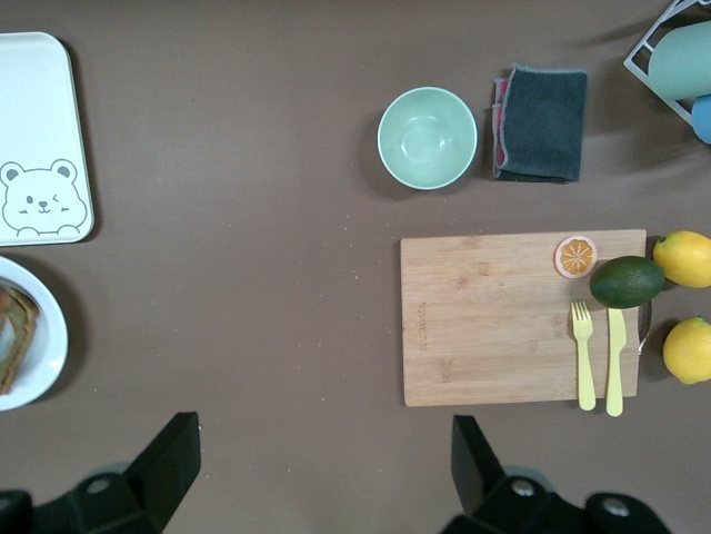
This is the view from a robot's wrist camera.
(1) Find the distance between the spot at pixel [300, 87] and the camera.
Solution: 22.0 in
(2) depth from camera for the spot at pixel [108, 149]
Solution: 22.5 in
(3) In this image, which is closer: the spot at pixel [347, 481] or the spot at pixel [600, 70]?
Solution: the spot at pixel [600, 70]
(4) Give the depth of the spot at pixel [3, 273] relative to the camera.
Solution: 22.3 in
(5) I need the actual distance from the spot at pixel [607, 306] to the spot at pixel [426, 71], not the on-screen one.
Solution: 15.1 in
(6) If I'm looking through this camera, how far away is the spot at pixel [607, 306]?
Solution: 21.7 in
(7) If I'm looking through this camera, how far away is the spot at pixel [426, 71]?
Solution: 21.8 in
